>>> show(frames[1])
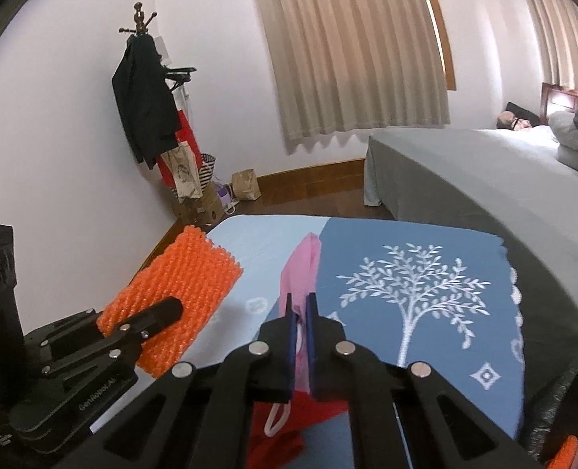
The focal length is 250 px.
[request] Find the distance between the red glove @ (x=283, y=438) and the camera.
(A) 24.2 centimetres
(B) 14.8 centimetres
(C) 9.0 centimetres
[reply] (B)
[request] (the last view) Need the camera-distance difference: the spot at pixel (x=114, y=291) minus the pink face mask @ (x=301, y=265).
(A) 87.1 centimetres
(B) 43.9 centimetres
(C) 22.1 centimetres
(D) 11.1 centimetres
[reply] (A)
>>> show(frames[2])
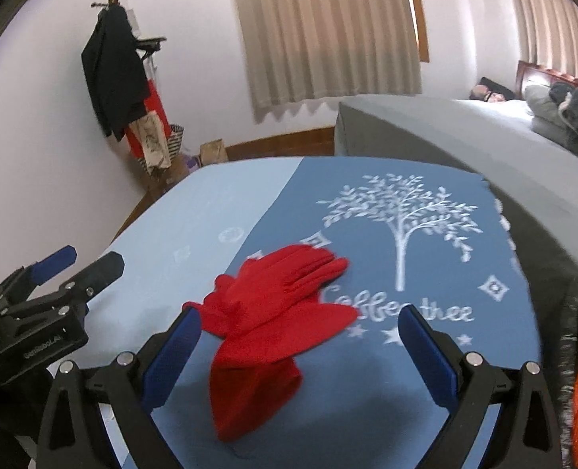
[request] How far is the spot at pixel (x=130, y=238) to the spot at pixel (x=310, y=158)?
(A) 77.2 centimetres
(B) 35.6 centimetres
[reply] (B)
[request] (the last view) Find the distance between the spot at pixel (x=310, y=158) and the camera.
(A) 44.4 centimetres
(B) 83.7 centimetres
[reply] (A)
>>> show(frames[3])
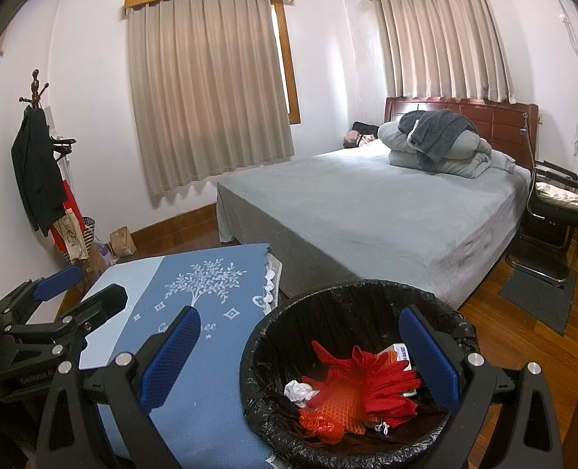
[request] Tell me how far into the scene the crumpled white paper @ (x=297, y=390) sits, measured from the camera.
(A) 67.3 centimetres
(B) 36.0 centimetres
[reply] (B)
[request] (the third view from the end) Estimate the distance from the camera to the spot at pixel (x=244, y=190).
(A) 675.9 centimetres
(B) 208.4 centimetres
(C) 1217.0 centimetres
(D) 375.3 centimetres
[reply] (B)
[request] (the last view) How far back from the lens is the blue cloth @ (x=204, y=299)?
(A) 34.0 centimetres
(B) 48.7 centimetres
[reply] (B)
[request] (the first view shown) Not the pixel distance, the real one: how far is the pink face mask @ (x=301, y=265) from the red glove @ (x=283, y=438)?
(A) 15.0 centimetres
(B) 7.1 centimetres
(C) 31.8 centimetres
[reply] (A)
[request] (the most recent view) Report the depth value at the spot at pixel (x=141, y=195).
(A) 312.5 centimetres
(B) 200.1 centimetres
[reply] (B)
